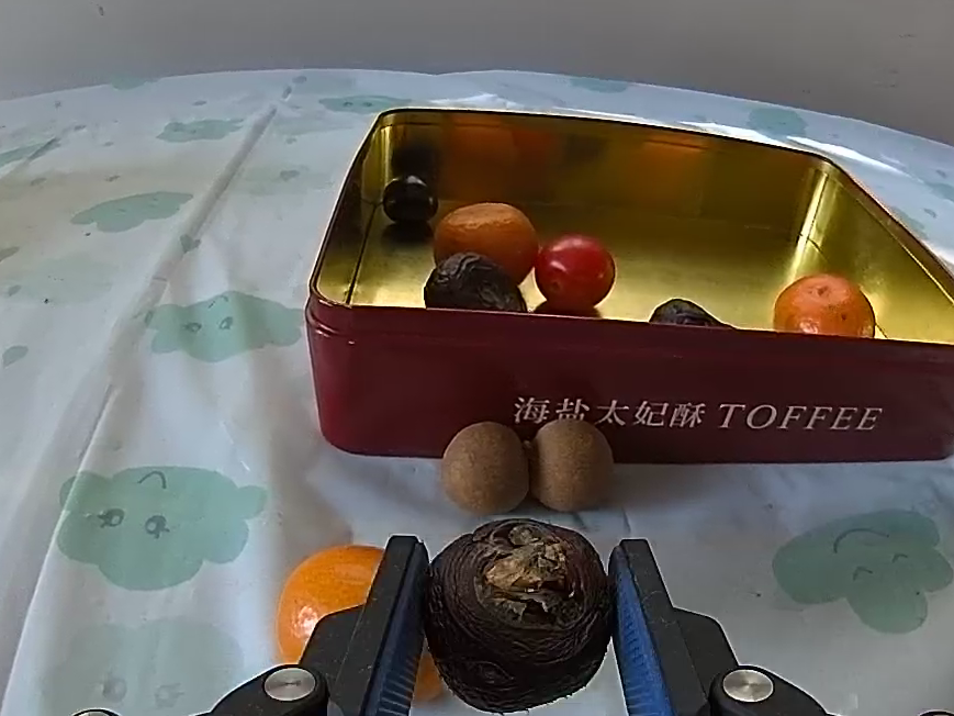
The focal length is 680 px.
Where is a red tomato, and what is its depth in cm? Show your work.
Position in the image: (575, 268)
Endpoints: (535, 273), (615, 273)
Size in the image = 615 - 535 = 80 px
Physical size: about 3.1 cm
Depth = focal length * physical size / size in the image = 680 * 3.1 / 80 = 26.4 cm
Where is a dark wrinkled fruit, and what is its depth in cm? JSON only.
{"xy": [520, 605], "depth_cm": 10.4}
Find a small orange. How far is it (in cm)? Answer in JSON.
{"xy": [826, 303], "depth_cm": 23.3}
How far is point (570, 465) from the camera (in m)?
0.177
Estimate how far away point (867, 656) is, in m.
0.155
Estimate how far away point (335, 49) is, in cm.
61.9
